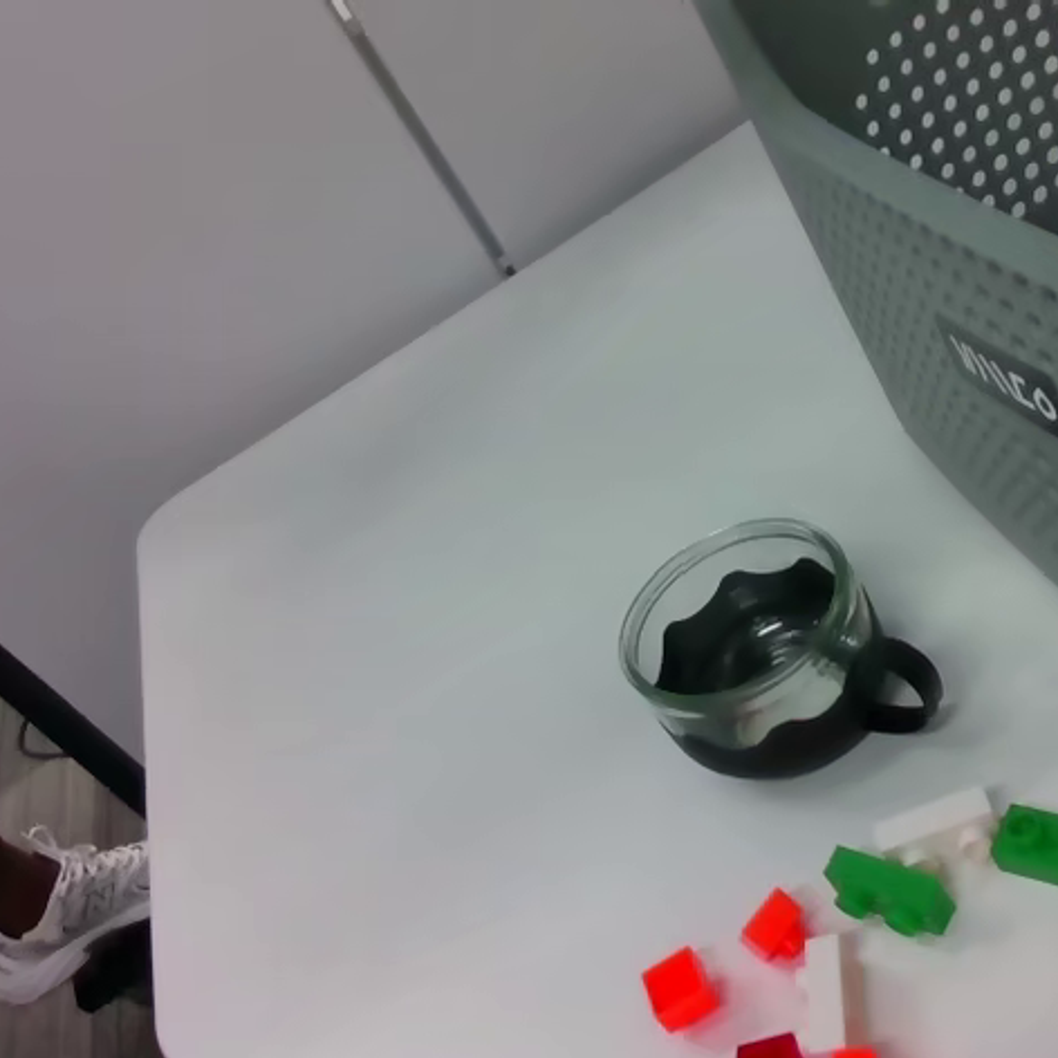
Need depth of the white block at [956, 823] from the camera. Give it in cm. ~35.8cm
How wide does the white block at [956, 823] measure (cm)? ~1.5cm
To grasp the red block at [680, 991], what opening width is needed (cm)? ~1.7cm
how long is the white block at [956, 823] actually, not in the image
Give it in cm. ~3.2cm
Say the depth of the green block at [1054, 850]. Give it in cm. ~34.4cm
